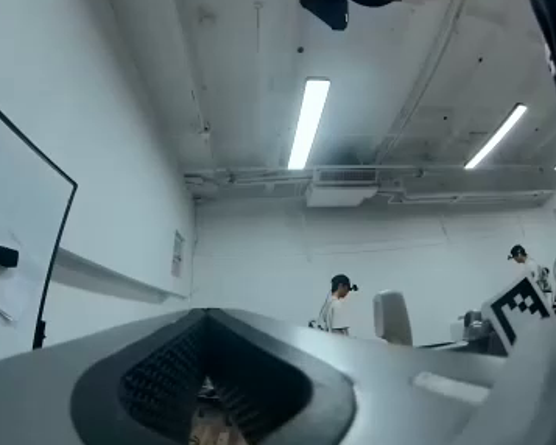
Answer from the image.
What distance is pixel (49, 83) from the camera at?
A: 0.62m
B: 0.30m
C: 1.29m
A
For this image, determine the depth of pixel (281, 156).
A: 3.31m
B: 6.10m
A
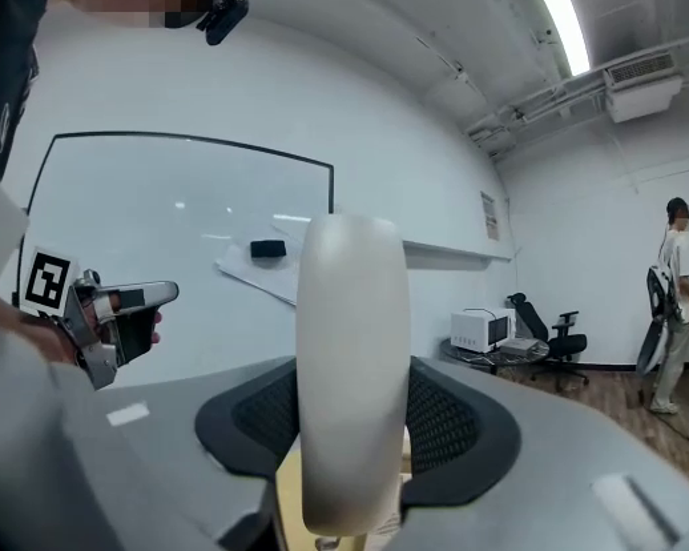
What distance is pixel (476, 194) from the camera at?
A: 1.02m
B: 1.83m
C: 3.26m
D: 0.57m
B
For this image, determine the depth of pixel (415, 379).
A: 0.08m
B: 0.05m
A
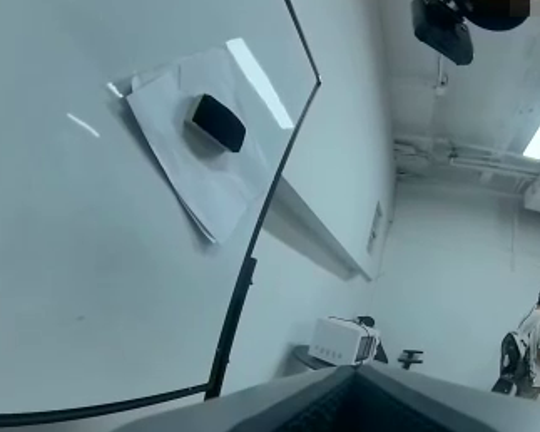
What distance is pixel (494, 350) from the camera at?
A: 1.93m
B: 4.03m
A
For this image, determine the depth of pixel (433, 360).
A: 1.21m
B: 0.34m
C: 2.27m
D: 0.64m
C
